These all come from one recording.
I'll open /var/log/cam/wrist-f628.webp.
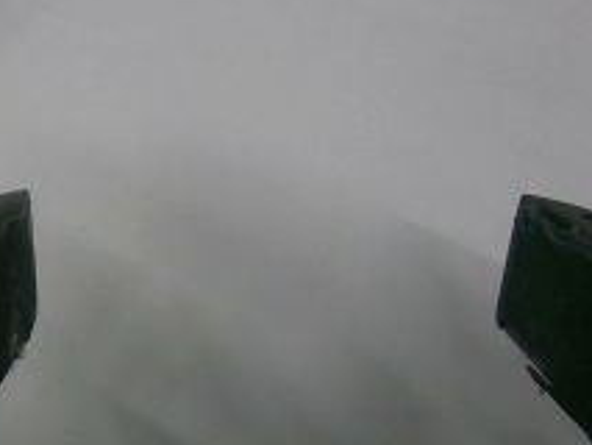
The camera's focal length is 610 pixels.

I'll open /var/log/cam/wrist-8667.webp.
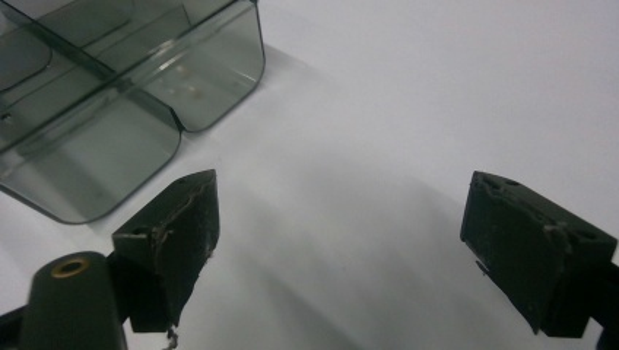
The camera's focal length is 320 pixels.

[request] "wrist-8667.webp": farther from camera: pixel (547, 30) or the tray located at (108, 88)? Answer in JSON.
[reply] {"result": "pixel (547, 30)"}
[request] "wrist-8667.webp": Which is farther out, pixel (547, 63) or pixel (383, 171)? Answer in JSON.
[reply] {"result": "pixel (547, 63)"}
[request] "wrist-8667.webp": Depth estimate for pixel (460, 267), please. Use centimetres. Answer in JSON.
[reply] {"result_cm": 12.1}
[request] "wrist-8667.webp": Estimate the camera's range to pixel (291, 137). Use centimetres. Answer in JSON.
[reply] {"result_cm": 15.9}
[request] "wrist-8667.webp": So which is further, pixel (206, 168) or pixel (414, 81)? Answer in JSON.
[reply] {"result": "pixel (414, 81)"}
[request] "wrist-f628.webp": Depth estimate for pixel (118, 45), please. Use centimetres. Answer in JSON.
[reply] {"result_cm": 16.7}
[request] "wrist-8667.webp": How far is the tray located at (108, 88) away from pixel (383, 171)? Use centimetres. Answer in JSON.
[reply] {"result_cm": 11.5}
